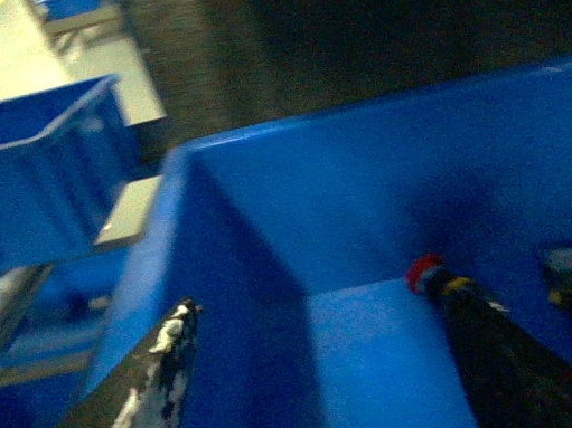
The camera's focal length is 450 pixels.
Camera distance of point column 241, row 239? 37.1 centimetres.
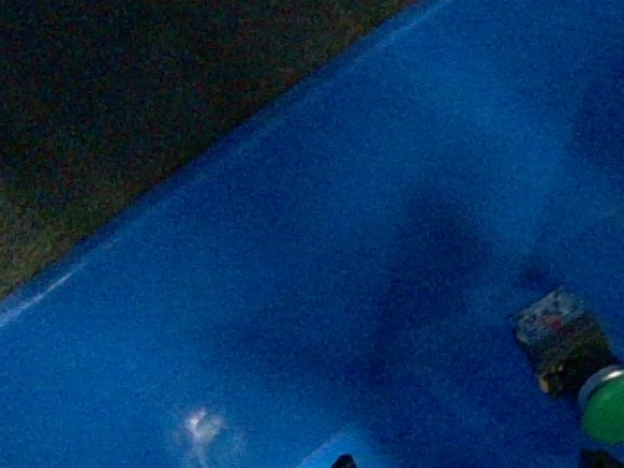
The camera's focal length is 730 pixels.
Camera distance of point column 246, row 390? 34.7 centimetres.
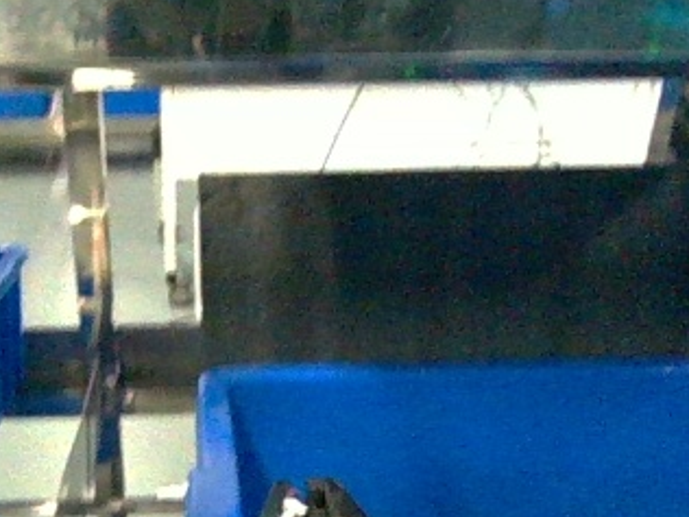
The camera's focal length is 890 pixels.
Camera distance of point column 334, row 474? 51.0 centimetres.
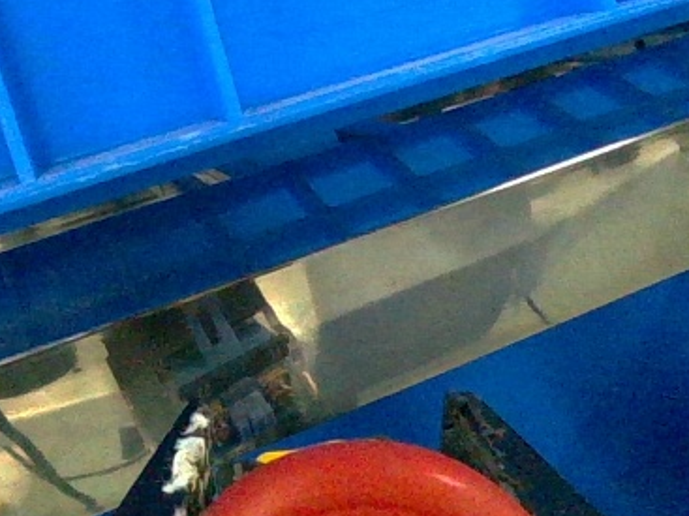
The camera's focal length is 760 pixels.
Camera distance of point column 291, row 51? 11.8 centimetres.
